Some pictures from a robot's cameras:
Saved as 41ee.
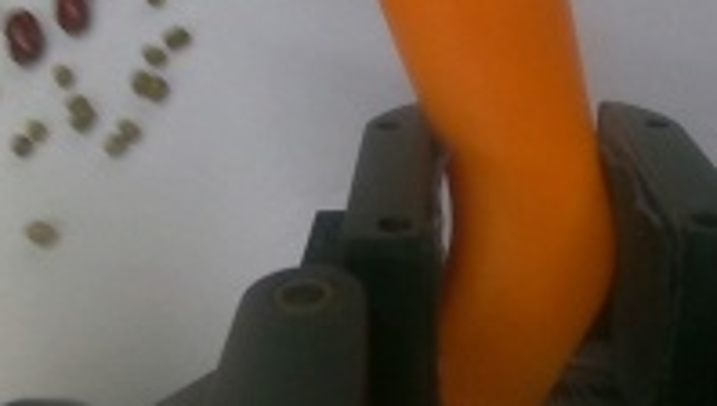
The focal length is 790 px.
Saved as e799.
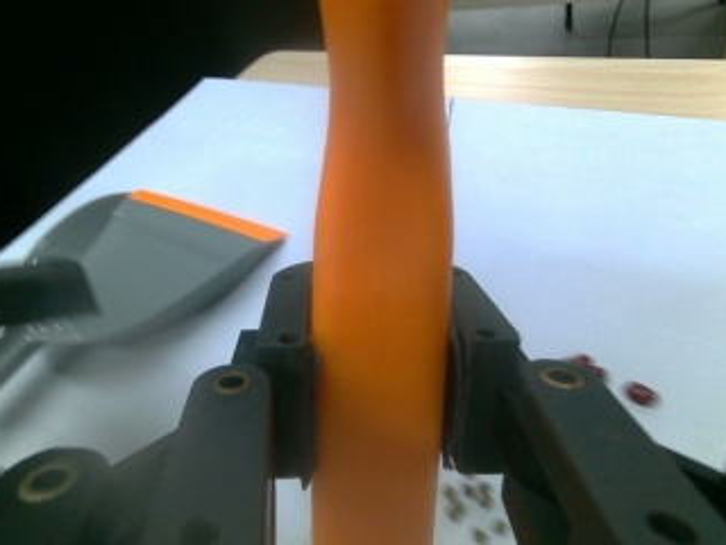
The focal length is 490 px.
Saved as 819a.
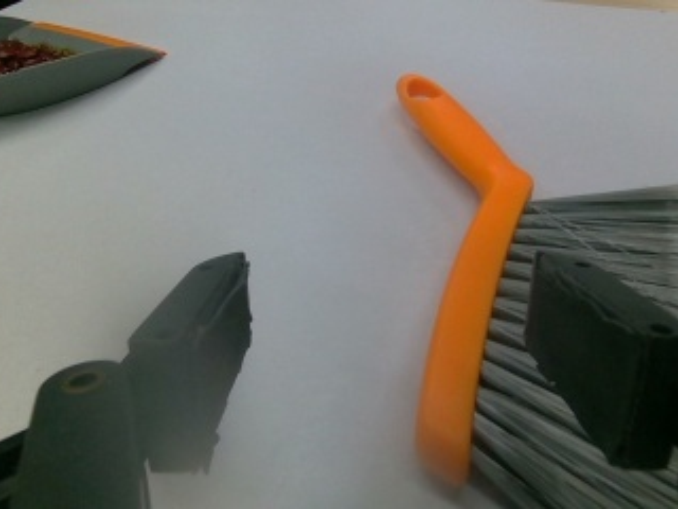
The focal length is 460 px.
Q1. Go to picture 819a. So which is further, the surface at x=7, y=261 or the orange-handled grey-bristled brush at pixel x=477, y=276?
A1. The surface at x=7, y=261

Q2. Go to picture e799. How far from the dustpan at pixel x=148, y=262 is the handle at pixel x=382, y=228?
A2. ~12.5 in

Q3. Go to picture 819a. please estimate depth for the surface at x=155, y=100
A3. ~11.9 in

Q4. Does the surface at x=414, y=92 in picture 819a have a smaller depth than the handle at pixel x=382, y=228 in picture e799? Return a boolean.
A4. False

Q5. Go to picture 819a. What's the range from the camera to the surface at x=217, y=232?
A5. ~8.1 in

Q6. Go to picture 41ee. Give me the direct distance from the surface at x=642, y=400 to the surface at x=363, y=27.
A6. ~4.6 in

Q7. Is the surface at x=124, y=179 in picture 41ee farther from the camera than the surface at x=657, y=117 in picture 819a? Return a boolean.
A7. False

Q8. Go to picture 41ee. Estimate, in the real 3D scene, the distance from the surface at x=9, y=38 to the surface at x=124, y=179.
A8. ~2.0 in

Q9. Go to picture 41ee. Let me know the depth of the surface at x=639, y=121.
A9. ~3.9 in

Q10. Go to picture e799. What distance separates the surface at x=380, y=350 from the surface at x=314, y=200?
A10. ~11.2 in

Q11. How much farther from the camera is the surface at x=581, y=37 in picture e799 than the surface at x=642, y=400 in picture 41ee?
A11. 58.6 in

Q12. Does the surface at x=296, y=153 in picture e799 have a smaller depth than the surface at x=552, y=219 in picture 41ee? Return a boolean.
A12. False

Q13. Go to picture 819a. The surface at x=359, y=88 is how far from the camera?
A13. ~10.8 in

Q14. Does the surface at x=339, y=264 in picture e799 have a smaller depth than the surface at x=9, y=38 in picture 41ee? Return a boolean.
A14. True

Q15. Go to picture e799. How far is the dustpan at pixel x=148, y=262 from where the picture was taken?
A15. ~13.8 in

